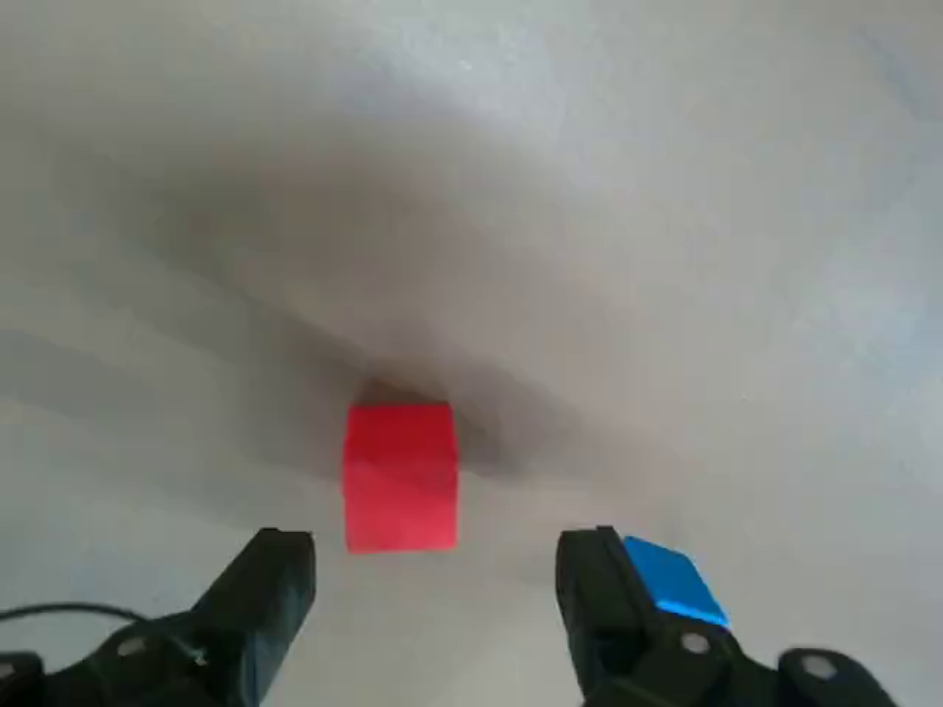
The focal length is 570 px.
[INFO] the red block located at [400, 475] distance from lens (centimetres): 16.8
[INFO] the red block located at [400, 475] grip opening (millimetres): 34
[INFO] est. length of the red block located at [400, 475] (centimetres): 4.8
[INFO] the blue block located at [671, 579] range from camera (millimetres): 228
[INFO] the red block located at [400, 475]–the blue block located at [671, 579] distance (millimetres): 129
